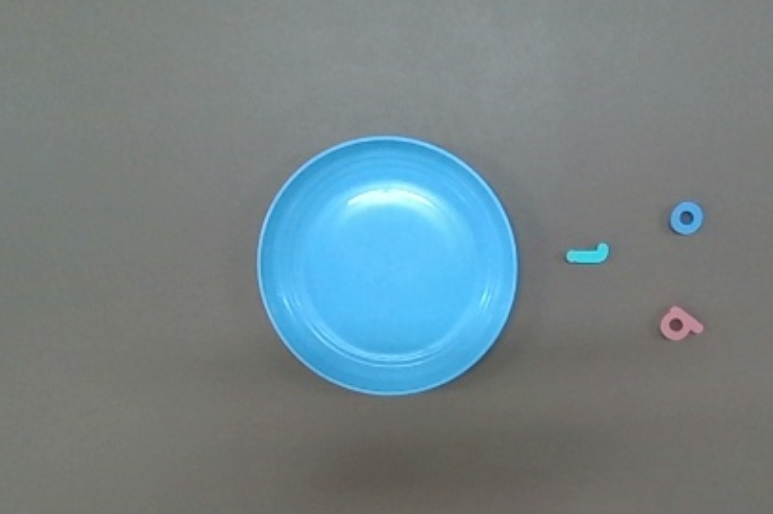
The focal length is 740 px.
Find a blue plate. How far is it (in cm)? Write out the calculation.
Location: (386, 240)
Opposite edges: (257, 265), (516, 265)
Span in the image = 516 - 257 = 259 px
Actual span: about 19.7 cm
Distance from the camera = focal length * actual span / span in the image = 740 * 19.7 / 259 = 56.3 cm
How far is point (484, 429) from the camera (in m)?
0.612
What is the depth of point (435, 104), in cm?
55.6
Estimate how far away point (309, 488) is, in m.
0.621
